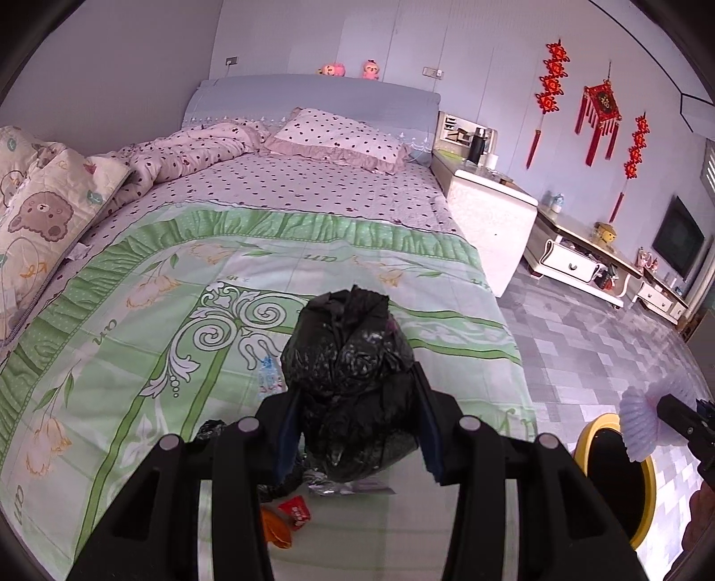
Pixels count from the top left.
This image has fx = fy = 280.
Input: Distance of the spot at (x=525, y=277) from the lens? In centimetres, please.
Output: 172.4 centimetres
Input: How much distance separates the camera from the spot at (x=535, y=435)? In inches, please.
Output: 11.7 inches
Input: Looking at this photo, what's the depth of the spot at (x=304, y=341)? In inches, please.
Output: 3.8 inches
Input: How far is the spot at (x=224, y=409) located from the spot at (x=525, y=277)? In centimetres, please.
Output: 201.9 centimetres
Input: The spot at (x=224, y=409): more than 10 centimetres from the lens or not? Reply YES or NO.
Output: YES
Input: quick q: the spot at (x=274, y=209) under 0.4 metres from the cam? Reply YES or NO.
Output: NO
